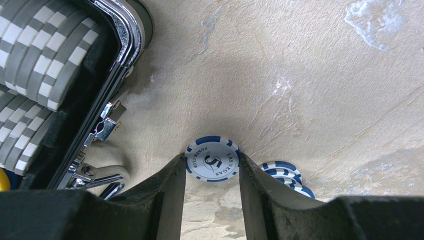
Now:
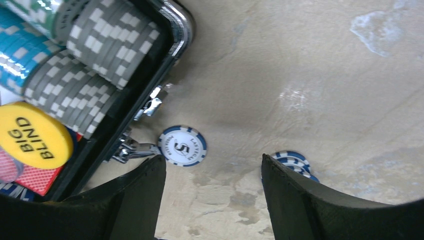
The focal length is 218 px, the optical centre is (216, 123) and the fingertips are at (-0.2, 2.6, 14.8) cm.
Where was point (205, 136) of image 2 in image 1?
[180, 151]
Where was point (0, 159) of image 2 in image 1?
out of view
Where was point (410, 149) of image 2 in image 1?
[408, 151]
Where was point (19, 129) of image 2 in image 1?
out of view
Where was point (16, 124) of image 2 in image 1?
out of view
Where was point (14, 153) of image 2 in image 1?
out of view
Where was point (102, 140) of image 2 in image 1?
[44, 173]
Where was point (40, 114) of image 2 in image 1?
out of view
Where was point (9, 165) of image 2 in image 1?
out of view
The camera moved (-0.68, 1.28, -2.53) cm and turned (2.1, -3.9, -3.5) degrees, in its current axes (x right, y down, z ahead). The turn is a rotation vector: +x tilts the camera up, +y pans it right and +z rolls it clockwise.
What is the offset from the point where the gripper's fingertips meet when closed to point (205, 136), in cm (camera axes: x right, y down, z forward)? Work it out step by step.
In image 1: (180, 151)
Lens distortion: small
Corrected for the turn = (180, 151) rotated by (-2.1, 3.9, 3.5) degrees = (193, 157)
Parallax in y = 157 - 136 = 21 px
Pixels from centre = 157 - 123 = 34 px
Depth = (focal length × move down - pixels from centre × move ahead) / parallax = (218 × 1.28 - 34 × (-2.53)) / 21 = (279.04 - (-86.02)) / 21 = 365.06 / 21 = 17.4 cm
Right of the camera = (x - centre x) × depth / focal length = (205 - 216) × 17.4 / 218 = -0.9 cm
Down from the camera = (y - centre y) × depth / focal length = (136 - 123) × 17.4 / 218 = 1.0 cm
From the fingertips = (right, down, depth) - fingertips = (-0.9, 1.0, 17.4) - (-0.2, 2.6, 14.8) = (-0.7, -1.6, 2.6) cm
Between the fingers? no
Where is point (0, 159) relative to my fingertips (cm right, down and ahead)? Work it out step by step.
In image 1: out of view, so can't triangulate
Depth ≈ 16.3 cm
Right of the camera ≈ -16.4 cm
Down from the camera ≈ 2.8 cm
From the fingertips = (right, down, depth) - fingertips = (-16.4, 2.8, 16.3) - (-0.2, 2.6, 14.8) = (-16.2, 0.2, 1.5) cm
Between the fingers? no
